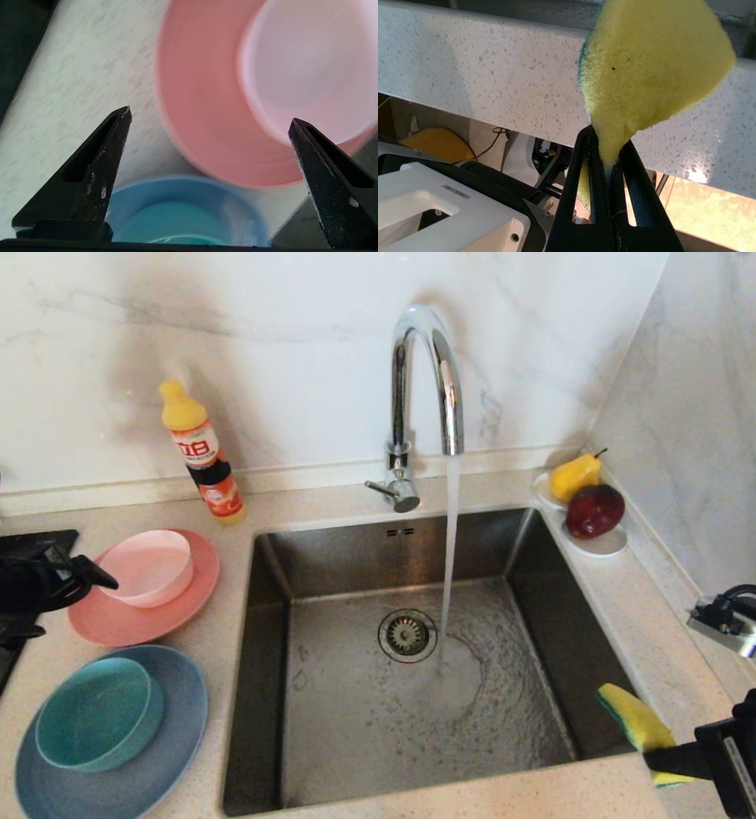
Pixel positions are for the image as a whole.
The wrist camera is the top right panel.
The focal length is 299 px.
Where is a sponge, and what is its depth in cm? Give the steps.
Pixel: (651, 61)
Edge pixels: (584, 100), (705, 3)
Span in pixels = √((705 − 584)² + (100 − 3)²) = 155 px
True span ≈ 5.4 cm
Depth = focal length × true span / span in pixels = 299 × 5.4 / 155 = 10.4 cm
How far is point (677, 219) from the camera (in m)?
1.307
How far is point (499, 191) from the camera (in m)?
0.448
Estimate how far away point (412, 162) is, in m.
0.450
